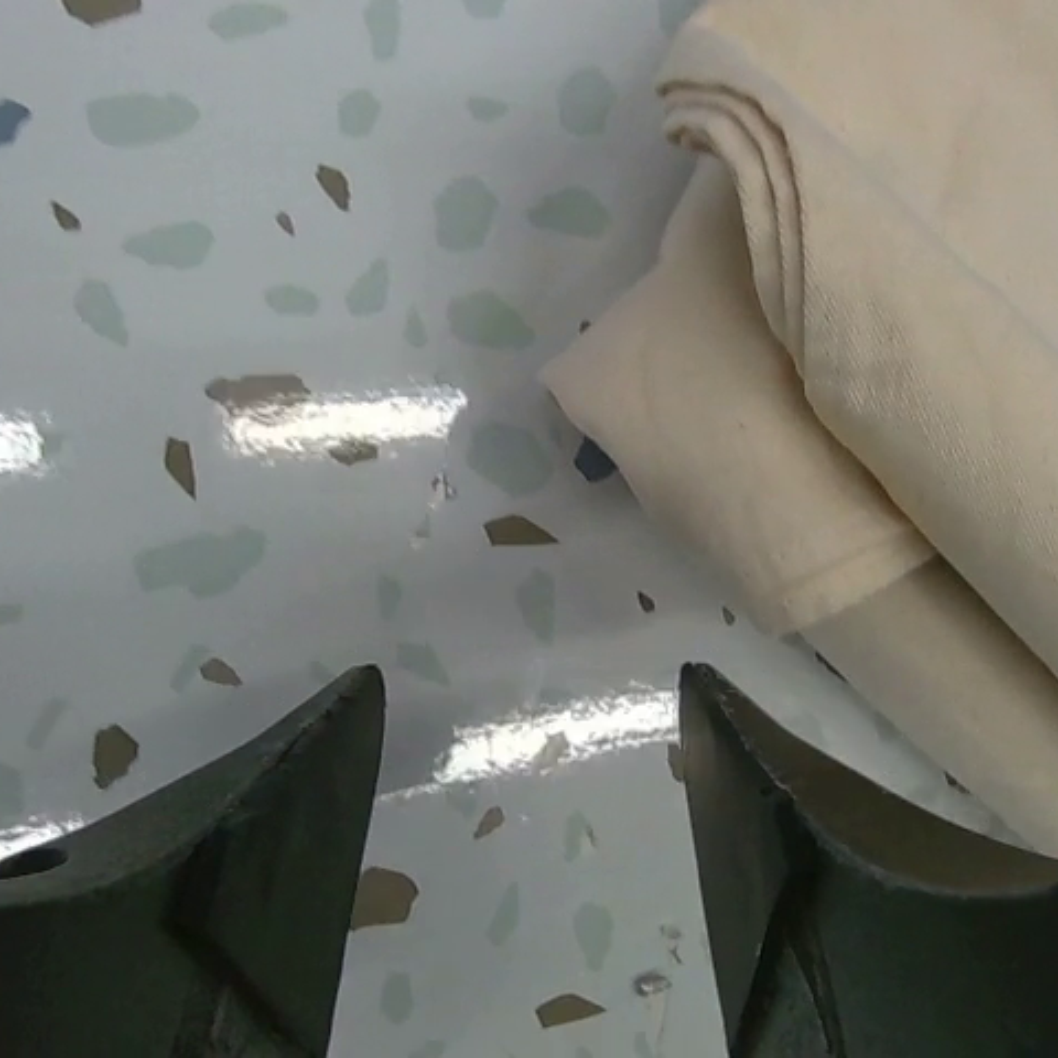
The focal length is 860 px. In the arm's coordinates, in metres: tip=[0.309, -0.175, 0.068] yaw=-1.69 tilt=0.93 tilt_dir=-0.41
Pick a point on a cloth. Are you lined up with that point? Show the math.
Cloth: pixel (1003, 199)
Spot straight below the gripper: (454, 647)
Gap right in the image ≈ 0.107 m
Gap up in the image ≈ 0.099 m
Image right, in the arm's axes = (cos(yaw), sin(yaw)) = (cos(-1.69), sin(-1.69)) = (-0.119, -0.993)
Image up, in the arm's axes = (-sin(yaw), cos(yaw)) = (0.993, -0.119)
Move = gap right * image right + gap up * image up = 0.107 * (-0.119, -0.993) + 0.099 * (0.993, -0.119) = (0.086, -0.118) m
New position = tip + move = (0.309, -0.175) + (0.086, -0.118) = (0.395, -0.293) m
Length of the move = sqrt(0.086^2 + (-0.118)^2) = 0.146 m
Lined up (within 0.02 m)? 0.146 >= 0.02, so no
